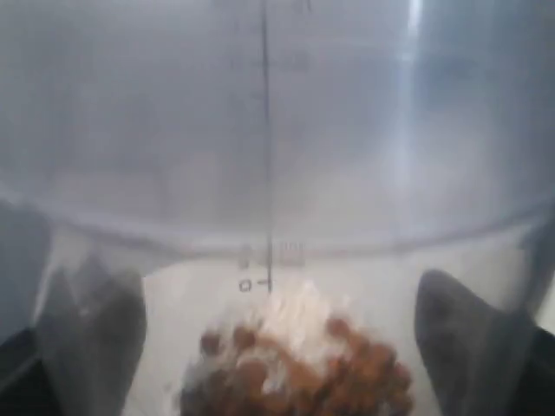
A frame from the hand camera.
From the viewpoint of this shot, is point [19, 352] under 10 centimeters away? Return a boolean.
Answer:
true
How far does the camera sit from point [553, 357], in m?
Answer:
0.074 meters
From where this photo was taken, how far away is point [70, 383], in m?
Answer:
0.081 meters
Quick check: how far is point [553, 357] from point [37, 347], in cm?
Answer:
9.2 centimeters
